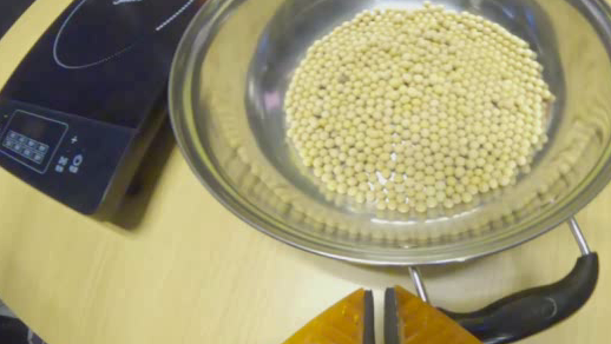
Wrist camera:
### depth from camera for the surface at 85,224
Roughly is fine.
28 centimetres

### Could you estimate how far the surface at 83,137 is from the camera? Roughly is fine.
25 centimetres

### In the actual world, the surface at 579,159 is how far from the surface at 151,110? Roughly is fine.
27 centimetres

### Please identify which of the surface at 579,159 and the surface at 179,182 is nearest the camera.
The surface at 579,159

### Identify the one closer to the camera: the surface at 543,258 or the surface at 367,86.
The surface at 543,258

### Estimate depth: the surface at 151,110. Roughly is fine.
25 centimetres

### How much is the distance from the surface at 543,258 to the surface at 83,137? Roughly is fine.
32 centimetres

